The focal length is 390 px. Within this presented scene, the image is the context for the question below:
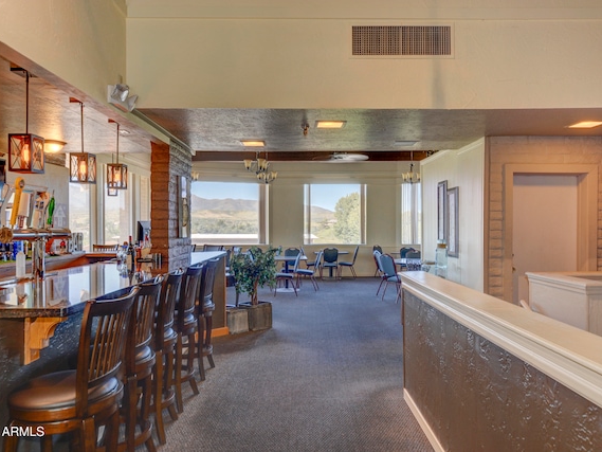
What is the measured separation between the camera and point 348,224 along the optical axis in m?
10.1

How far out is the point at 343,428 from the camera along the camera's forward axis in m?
2.57

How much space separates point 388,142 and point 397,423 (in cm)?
313

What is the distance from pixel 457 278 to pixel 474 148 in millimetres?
1643

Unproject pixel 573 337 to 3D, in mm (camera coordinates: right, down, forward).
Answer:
(841, 342, 1190)

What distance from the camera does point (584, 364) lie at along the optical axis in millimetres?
1004

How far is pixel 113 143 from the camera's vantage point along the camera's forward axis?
15.1 feet

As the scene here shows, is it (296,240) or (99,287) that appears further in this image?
(296,240)

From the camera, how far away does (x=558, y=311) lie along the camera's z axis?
300 cm

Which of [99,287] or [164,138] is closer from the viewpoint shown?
[99,287]

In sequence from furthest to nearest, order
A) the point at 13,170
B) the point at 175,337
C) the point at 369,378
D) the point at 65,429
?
the point at 369,378
the point at 175,337
the point at 13,170
the point at 65,429

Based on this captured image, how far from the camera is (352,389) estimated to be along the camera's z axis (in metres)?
3.16

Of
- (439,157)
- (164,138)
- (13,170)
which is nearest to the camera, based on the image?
(13,170)

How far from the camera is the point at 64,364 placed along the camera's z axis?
232 centimetres

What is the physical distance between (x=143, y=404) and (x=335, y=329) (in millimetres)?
2966

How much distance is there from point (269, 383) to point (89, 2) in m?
3.09

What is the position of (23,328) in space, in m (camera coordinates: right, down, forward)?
(-1.29, 0.48, 1.84)

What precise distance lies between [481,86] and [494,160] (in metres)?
1.44

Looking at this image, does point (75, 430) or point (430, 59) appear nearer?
point (75, 430)

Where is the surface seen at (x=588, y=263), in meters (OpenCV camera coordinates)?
(3.24, 0.42, 4.35)

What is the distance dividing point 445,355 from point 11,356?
213cm

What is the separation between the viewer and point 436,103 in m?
3.13

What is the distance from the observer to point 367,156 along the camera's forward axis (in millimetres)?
7626
